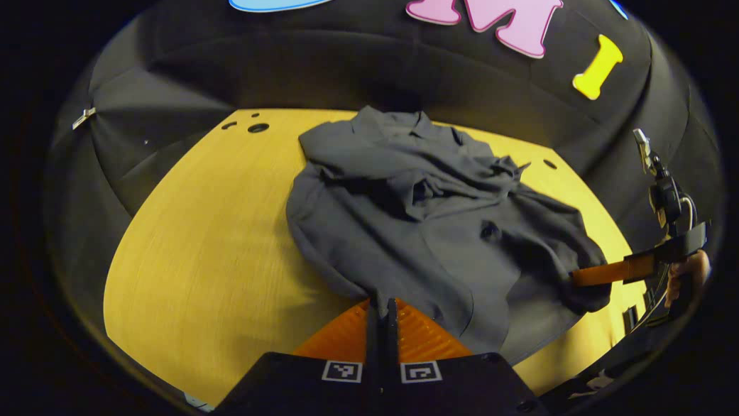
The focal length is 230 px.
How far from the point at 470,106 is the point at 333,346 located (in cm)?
63.5

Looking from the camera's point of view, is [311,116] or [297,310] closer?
[297,310]

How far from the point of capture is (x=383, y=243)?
0.863 feet

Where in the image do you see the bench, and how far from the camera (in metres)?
(214, 239), 0.254 metres

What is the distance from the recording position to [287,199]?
0.298 meters

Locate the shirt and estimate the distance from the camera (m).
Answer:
[426, 218], 0.297 m

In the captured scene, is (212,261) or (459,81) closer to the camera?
(212,261)

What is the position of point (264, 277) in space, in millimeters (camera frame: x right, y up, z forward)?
(-121, -90, 230)

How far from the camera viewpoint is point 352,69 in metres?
0.424

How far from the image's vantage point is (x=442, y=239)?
11.10 inches

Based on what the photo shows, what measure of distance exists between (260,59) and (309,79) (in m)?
0.138

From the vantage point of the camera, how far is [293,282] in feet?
0.754

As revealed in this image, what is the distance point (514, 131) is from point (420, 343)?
0.733 m

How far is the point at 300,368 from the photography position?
0.202 ft

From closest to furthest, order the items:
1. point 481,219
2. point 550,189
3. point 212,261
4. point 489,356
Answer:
1. point 489,356
2. point 212,261
3. point 481,219
4. point 550,189

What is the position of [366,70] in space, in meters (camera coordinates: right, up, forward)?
(-0.012, 0.351, 0.427)

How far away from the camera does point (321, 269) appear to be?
0.720ft

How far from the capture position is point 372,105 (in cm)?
52.9

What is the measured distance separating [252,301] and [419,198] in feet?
0.851
